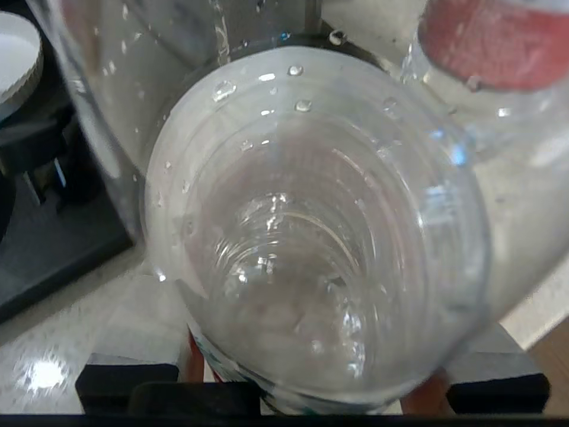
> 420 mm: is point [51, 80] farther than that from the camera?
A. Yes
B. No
B
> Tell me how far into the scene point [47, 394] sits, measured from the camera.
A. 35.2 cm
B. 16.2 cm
B
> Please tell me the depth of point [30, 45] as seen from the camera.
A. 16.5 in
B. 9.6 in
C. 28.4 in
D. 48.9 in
B
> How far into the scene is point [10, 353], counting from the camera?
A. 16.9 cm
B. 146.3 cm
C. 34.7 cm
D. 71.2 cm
A
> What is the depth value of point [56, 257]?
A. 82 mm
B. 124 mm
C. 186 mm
C
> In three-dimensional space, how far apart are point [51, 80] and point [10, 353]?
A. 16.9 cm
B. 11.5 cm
A
